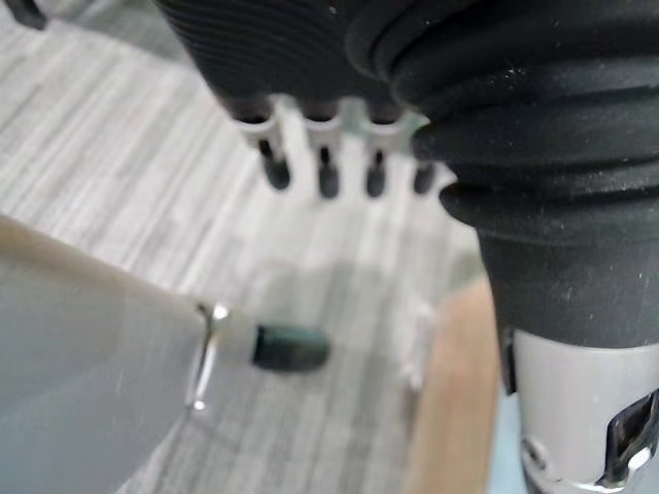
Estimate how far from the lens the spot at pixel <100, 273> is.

About 9.5 cm.

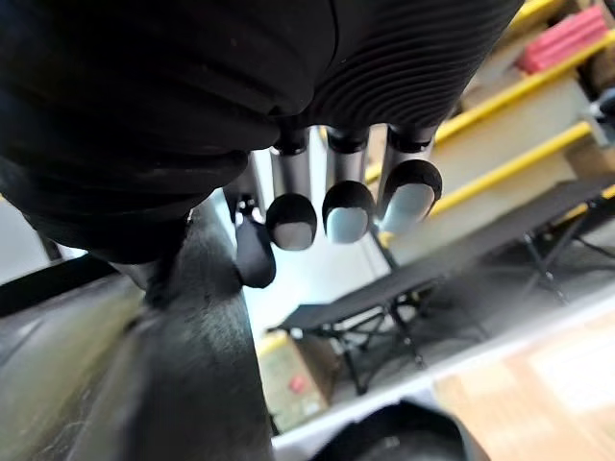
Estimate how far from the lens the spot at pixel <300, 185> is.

About 11.9 cm.

